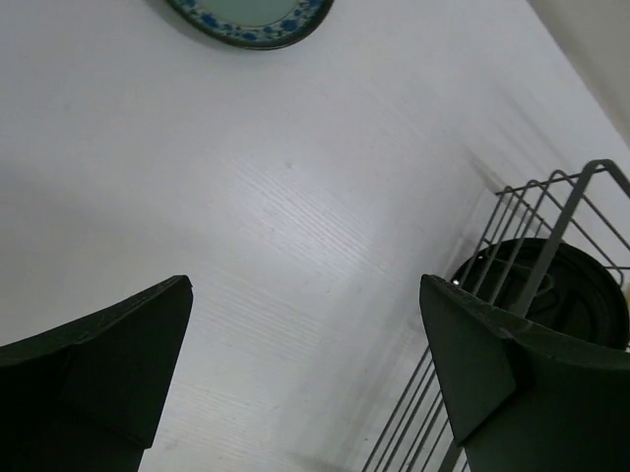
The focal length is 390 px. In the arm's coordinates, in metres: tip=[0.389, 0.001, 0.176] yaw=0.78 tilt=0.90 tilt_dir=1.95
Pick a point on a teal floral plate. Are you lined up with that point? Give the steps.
Teal floral plate: at (243, 24)
Spot straight below the gripper: (217, 246)
Error right in the picture ≈ 0.020 m
Error up in the picture ≈ 0.164 m
Picture right, in the arm's axes = (cos(yaw), sin(yaw)) = (cos(0.78), sin(0.78)) = (0.711, 0.703)
Picture up, in the arm's axes = (-sin(yaw), cos(yaw)) = (-0.703, 0.711)
Move = error right × picture right + error up × picture up = 0.020 × (0.711, 0.703) + 0.164 × (-0.703, 0.711) = (-0.101, 0.131) m
Target = tip + move = (0.389, 0.001) + (-0.101, 0.131) = (0.288, 0.132) m
Distance to move = √((-0.101)² + 0.131²) = 0.165 m
Lined up (within 0.02 m)? 0.165 ≥ 0.02, so no
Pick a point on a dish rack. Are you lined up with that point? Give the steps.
Dish rack: at (414, 442)
Spot straight below the gripper: (217, 246)
Error right in the picture ≈ 0.201 m
Error up in the picture ≈ -0.222 m
Picture right, in the arm's axes = (cos(yaw), sin(yaw)) = (cos(0.78), sin(0.78)) = (0.711, 0.703)
Picture up, in the arm's axes = (-sin(yaw), cos(yaw)) = (-0.703, 0.711)
Move = error right × picture right + error up × picture up = 0.201 × (0.711, 0.703) + (-0.222) × (-0.703, 0.711) = (0.299, -0.017) m
Target = tip + move = (0.389, 0.001) + (0.299, -0.017) = (0.688, -0.016) m
Distance to move = √(0.299² + (-0.017)²) = 0.299 m
Lined up (within 0.02 m)? 0.299 ≥ 0.02, so no
